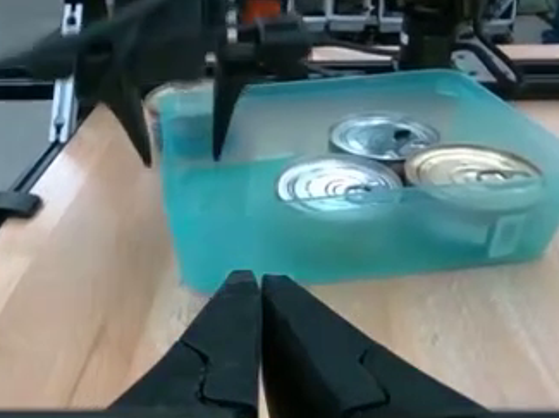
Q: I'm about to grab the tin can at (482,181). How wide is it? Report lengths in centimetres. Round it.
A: 8 centimetres
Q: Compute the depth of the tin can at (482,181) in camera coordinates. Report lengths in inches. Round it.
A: 13 inches
